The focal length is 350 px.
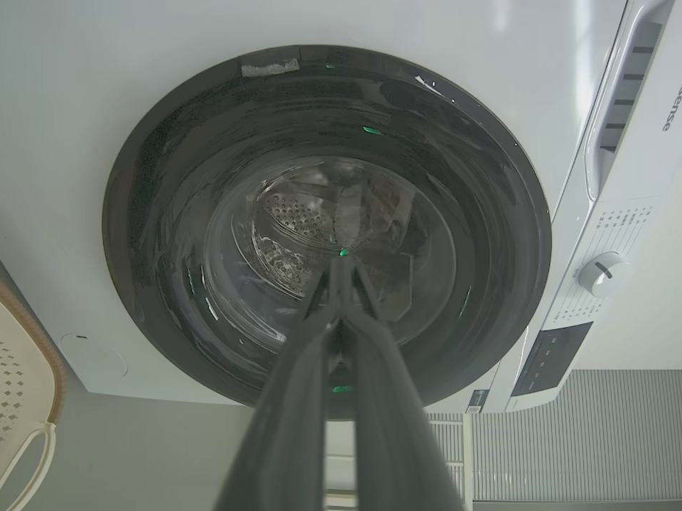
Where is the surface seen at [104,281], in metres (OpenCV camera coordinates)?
(-0.327, 0.036, 0.485)

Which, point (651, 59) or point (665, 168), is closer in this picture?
point (651, 59)

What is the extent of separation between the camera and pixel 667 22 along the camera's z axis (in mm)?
273

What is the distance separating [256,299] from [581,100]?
1.472ft

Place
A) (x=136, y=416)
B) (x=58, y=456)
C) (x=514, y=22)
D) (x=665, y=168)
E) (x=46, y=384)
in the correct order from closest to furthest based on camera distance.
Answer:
(x=514, y=22) → (x=665, y=168) → (x=46, y=384) → (x=58, y=456) → (x=136, y=416)

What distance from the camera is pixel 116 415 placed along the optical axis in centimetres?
75.8

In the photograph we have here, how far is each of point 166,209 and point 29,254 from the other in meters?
0.260

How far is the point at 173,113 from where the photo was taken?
31.6cm

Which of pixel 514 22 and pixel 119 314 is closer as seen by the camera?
pixel 514 22

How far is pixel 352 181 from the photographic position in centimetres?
40.5

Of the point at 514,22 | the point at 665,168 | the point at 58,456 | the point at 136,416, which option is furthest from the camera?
the point at 136,416

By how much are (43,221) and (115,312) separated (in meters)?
0.157

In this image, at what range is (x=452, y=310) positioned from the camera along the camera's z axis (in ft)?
1.446

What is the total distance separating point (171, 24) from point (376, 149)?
21.5cm

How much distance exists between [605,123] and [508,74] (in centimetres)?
11.9

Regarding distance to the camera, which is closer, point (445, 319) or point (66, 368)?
point (445, 319)

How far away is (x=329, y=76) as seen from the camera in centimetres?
29.1

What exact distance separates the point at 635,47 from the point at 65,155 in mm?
582

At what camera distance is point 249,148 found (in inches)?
13.52

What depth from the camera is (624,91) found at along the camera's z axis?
0.309 m

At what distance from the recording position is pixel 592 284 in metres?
0.423

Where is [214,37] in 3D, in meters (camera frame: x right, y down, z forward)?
(-0.113, -0.194, 0.302)

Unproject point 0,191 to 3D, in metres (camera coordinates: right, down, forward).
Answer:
(-0.421, -0.079, 0.419)
